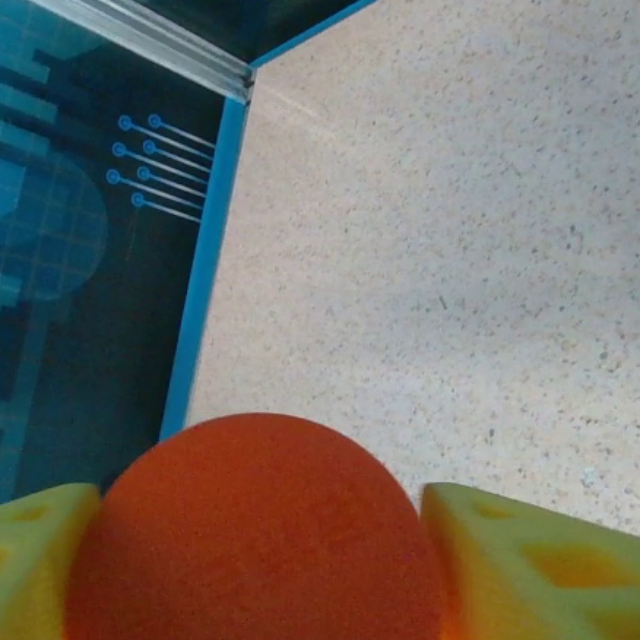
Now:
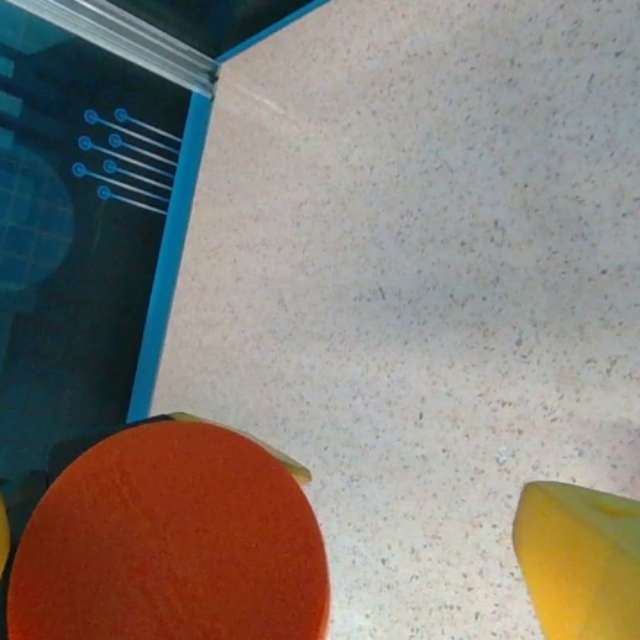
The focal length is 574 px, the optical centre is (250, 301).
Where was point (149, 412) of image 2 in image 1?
[184, 425]
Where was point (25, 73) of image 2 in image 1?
[60, 79]
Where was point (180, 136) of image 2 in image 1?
[214, 142]
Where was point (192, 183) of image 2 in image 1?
[227, 190]
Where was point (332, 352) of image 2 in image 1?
[388, 365]
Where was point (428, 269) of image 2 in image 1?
[496, 277]
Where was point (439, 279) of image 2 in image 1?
[508, 288]
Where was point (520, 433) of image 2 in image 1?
[610, 453]
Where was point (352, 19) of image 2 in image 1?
[401, 19]
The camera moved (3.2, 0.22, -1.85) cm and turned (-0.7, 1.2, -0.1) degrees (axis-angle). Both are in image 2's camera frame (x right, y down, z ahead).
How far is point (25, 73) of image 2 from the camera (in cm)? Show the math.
Same point in image 1: (60, 79)
Lens distortion: small
Corrected for the turn = (60, 79) rotated by (0.7, -1.2, 0.1) degrees = (46, 69)
Shift in x = 46 - 25 = 21 px
Pixels from centre = 46 - 250 = -204 px
Depth = (focal length × move right - pixels from centre × move ahead) / shift = (574 × 3.2 - (-204) × (-1.85)) / 21 = (1836.8 - 377.4) / 21 = 1459.4 / 21 = 69.5 cm
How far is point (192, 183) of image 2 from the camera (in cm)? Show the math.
Same point in image 1: (227, 190)
Lens distortion: small
Corrected for the turn = (227, 190) rotated by (0.7, -1.2, 0.1) degrees = (215, 183)
Shift in x = 215 - 192 = 23 px
Pixels from centre = 215 - 250 = -35 px
Depth = (focal length × move right - pixels from centre × move ahead) / shift = (574 × 3.2 - (-35) × (-1.85)) / 23 = (1836.8 - 64.75) / 23 = 1772.05 / 23 = 77.0 cm
